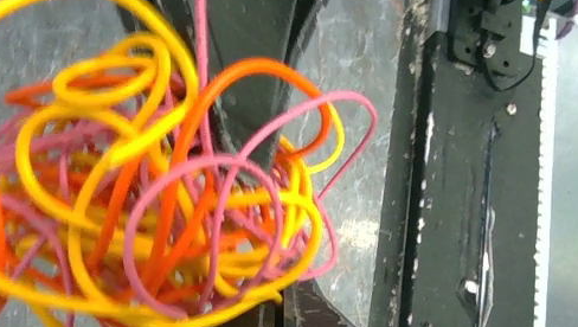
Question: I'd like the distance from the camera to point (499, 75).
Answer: It's about 45.5 cm away.

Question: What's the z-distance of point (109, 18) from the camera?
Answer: The camera is 36.4 cm from point (109, 18).

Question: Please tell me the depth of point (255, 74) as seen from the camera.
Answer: It's about 10.2 cm away.

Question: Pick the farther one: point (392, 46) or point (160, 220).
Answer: Point (392, 46) is more distant.

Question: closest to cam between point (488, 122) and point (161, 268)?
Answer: That's point (161, 268).

